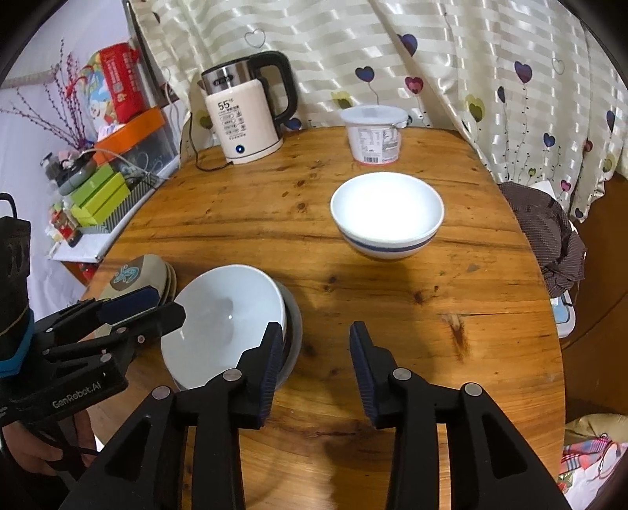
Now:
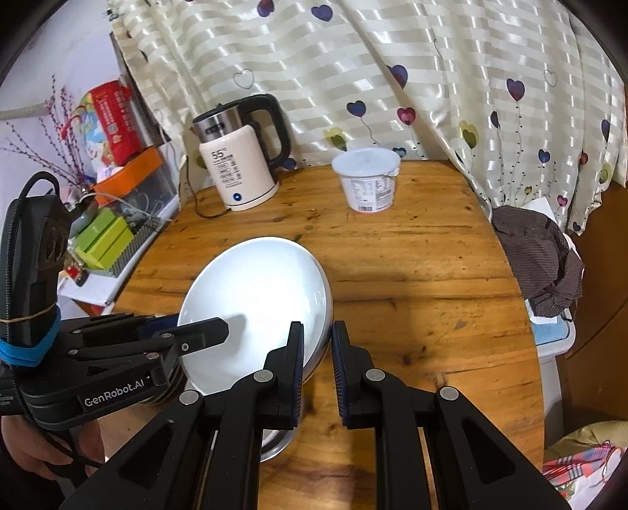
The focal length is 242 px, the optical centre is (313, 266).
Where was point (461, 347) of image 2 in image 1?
[476, 290]
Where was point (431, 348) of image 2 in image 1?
[444, 287]
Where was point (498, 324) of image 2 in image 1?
[511, 272]
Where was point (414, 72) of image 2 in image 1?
[423, 41]
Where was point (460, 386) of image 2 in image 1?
[477, 332]
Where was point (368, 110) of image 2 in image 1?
[376, 76]
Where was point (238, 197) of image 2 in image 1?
[241, 149]
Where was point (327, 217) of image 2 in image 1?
[332, 166]
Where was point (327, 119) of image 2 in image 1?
[335, 83]
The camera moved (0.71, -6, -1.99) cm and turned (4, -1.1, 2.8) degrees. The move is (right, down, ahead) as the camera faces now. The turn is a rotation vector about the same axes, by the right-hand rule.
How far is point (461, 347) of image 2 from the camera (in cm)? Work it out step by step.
Match in image 1: (476, 290)
Lens distortion: too large to triangulate
Estimated depth ≈ 22.2 cm
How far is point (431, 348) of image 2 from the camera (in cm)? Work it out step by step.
Match in image 1: (444, 287)
Lens distortion: too large to triangulate
Estimated depth ≈ 23.3 cm
